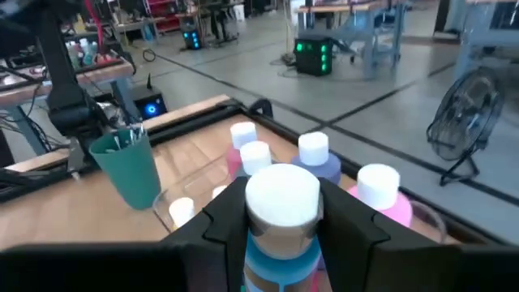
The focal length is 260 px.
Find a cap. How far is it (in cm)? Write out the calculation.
Location: (314, 148)
Edge pixels: (312, 132), (315, 165)
Span in the image = √((315 − 312)² + (165 − 132)²) = 33 px
Real span ≈ 3.0 cm
Distance = focal length × real span ÷ span in the image = 260 × 3.0 ÷ 33 = 23.6 cm
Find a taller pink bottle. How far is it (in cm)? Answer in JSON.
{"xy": [244, 135], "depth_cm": 27.4}
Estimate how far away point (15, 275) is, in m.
0.035
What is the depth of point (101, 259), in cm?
3.4
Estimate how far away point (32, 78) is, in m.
1.559
